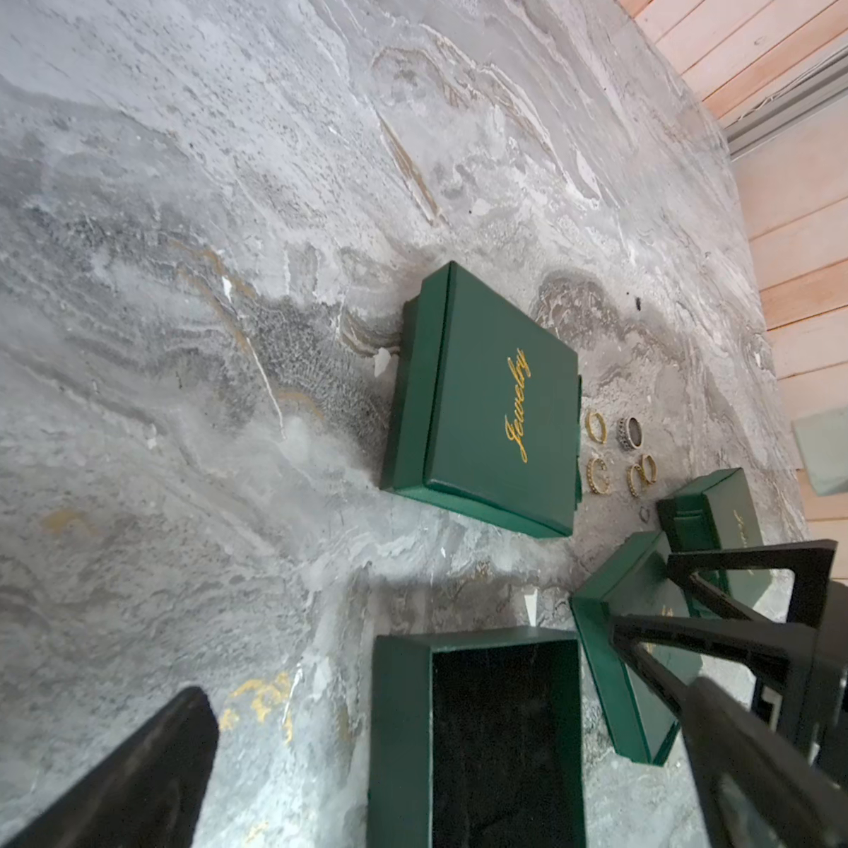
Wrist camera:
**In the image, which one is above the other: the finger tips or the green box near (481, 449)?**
the green box near (481, 449)

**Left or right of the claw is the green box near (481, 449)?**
right

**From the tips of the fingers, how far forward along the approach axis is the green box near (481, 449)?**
9 cm

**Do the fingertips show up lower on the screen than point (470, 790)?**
no

